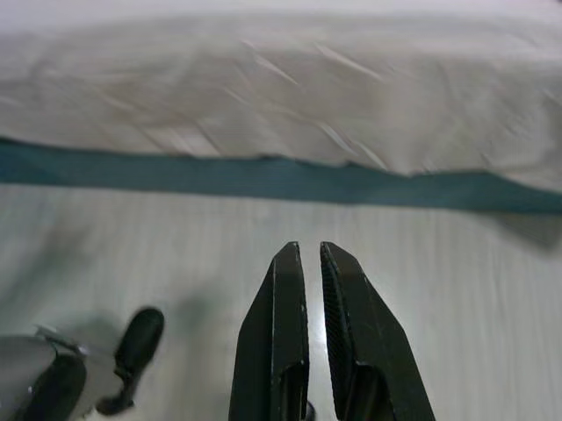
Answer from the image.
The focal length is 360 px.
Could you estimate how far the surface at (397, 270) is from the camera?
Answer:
72.7 centimetres
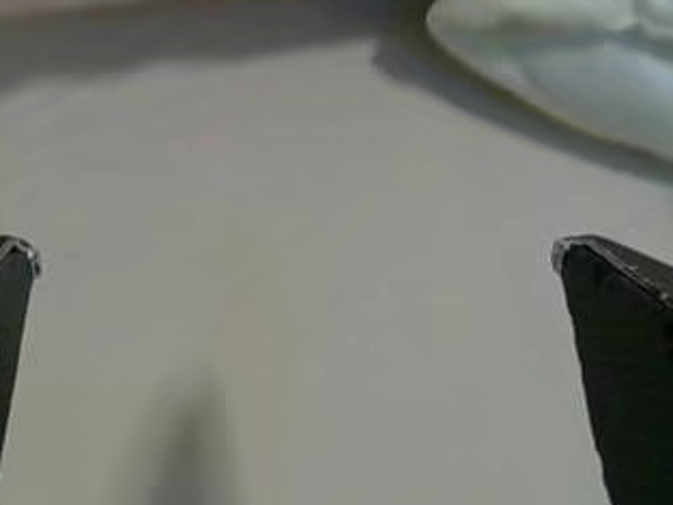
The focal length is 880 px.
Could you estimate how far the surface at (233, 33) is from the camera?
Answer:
27.5 centimetres
